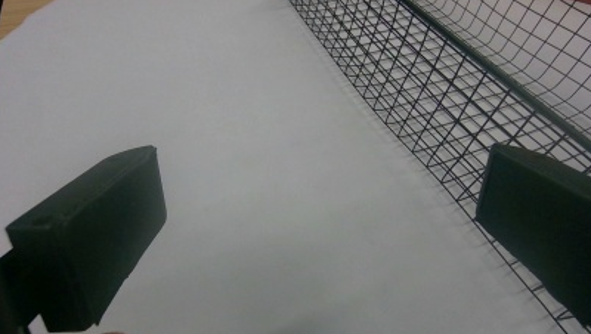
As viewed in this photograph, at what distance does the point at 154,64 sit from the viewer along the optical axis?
9.64 inches

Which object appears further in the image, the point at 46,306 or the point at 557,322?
the point at 557,322

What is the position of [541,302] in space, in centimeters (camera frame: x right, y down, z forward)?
(11.2, 6.2, 14.4)

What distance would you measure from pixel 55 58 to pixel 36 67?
14 millimetres

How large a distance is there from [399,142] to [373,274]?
0.093 meters

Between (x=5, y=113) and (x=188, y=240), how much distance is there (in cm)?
15.7

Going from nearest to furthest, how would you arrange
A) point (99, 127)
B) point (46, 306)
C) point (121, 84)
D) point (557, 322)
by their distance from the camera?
1. point (46, 306)
2. point (557, 322)
3. point (99, 127)
4. point (121, 84)

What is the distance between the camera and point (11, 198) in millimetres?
164

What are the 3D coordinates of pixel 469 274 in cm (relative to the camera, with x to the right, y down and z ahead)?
(8.4, 5.2, 15.3)

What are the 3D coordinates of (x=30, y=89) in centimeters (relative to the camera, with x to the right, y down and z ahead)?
(-18.1, -5.3, 21.8)

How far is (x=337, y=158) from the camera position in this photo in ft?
0.642

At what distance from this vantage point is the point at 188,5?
1.019 feet

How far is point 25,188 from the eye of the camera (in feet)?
0.553

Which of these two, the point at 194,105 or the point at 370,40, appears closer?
the point at 194,105

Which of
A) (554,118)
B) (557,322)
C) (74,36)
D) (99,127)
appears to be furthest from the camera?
(74,36)

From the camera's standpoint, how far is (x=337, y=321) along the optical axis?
137mm

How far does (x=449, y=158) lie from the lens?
7.90 inches

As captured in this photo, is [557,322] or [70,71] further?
[70,71]

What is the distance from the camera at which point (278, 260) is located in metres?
0.152

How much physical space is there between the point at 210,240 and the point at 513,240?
125 millimetres

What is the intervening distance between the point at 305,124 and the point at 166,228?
10.6 centimetres

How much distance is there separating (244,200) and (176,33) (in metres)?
0.184

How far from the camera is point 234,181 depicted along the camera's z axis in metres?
0.180
